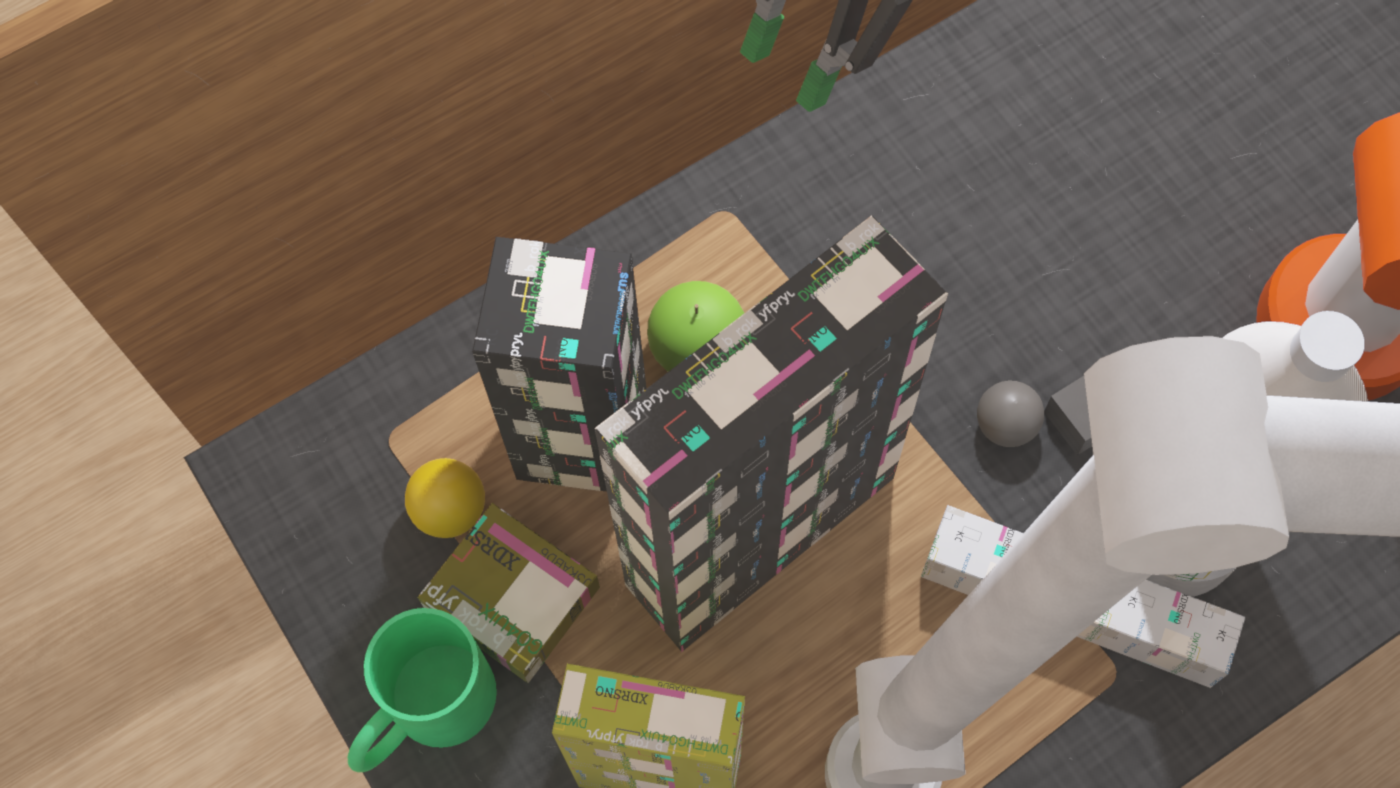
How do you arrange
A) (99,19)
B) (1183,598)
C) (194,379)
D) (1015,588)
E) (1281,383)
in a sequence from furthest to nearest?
(194,379) → (1183,598) → (99,19) → (1281,383) → (1015,588)

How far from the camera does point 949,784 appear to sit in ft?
3.441

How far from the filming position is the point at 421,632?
3.425ft

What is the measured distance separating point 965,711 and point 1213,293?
1.664 feet

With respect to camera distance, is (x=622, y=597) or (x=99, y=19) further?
(x=622, y=597)

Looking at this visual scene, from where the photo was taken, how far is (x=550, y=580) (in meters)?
1.068

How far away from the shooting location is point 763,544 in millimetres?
1003

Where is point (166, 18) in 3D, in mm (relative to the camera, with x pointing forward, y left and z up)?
(1012, 313, 220)

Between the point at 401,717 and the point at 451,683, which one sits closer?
the point at 401,717

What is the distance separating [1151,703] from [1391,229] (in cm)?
31.9

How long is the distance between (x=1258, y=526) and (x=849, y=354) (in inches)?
14.70

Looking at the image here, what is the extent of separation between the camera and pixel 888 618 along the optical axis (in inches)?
42.78

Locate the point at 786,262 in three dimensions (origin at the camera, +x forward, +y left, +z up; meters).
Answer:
(1.179, -0.059, 0.090)

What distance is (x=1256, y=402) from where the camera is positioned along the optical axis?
19.61 inches

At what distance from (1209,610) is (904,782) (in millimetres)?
259

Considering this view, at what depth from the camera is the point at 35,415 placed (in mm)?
2086

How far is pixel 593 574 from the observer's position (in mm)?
1069
